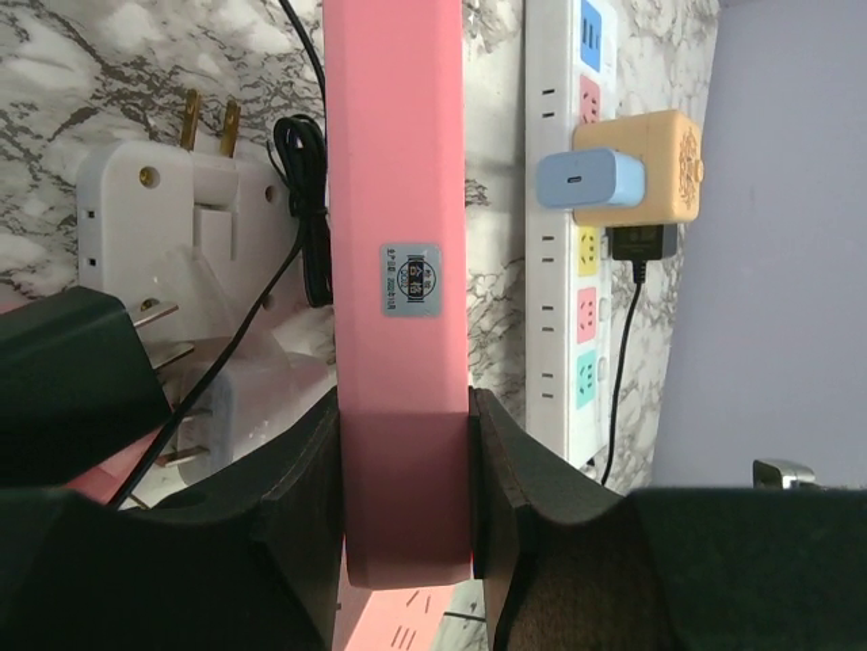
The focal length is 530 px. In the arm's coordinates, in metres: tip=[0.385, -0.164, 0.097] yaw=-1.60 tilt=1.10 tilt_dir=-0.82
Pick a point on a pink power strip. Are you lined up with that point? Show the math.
Pink power strip: at (393, 50)
Where the gripper would land if lowered straight down: (294, 371)
Offset right in the image ≈ -0.018 m, ignoring height (the point only appears right of the landing spot because of the viewpoint)
Offset up in the image ≈ 0.083 m
Image right, in the arm's axes = (cos(yaw), sin(yaw)) = (cos(-1.60), sin(-1.60)) = (-0.029, -1.000)
Image up, in the arm's axes = (-sin(yaw), cos(yaw)) = (1.000, -0.029)
Move = offset right · image right + offset up · image up = -0.018 · (-0.029, -1.000) + 0.083 · (1.000, -0.029) = (0.084, 0.016) m
Goal = tip + move = (0.385, -0.164) + (0.084, 0.016) = (0.469, -0.148) m
Length of the move = √(0.084² + 0.016²) = 0.086 m
Lined up (within 0.02 m)? 0.086 ≥ 0.02, so no
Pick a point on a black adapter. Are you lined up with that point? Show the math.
Black adapter: at (83, 393)
Where the gripper would land if lowered straight down: (294, 371)
Offset right in the image ≈ -0.068 m
Offset up in the image ≈ 0.012 m, ignoring height (the point only appears below the landing spot because of the viewpoint)
Image right, in the arm's axes = (cos(yaw), sin(yaw)) = (cos(-1.60), sin(-1.60)) = (-0.029, -1.000)
Image up, in the arm's axes = (-sin(yaw), cos(yaw)) = (1.000, -0.029)
Move = offset right · image right + offset up · image up = -0.068 · (-0.029, -1.000) + 0.012 · (1.000, -0.029) = (0.014, 0.068) m
Goal = tip + move = (0.385, -0.164) + (0.014, 0.068) = (0.399, -0.096) m
Length of the move = √(0.014² + 0.068²) = 0.069 m
Lined up (within 0.02 m)? 0.069 ≥ 0.02, so no
